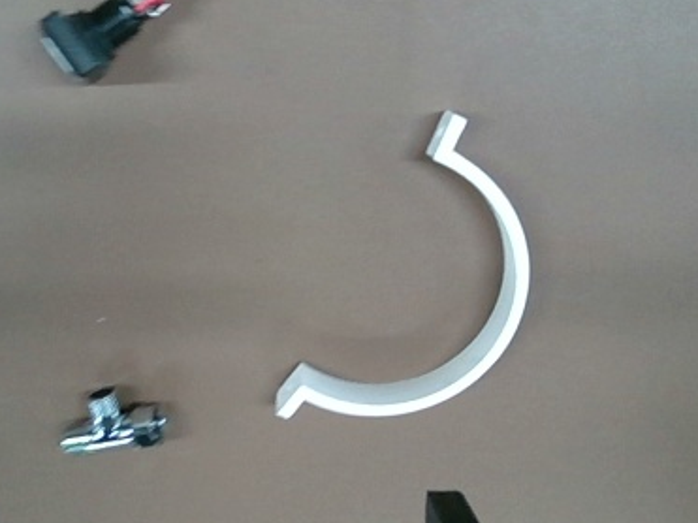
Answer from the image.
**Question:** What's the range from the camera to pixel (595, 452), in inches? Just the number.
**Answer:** 18.4

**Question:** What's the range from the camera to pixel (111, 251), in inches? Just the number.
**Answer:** 16.0

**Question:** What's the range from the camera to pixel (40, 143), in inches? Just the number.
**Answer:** 15.1

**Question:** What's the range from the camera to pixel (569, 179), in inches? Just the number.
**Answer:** 16.4

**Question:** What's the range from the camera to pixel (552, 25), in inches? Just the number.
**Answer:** 15.4

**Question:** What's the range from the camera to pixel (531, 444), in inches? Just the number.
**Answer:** 18.2

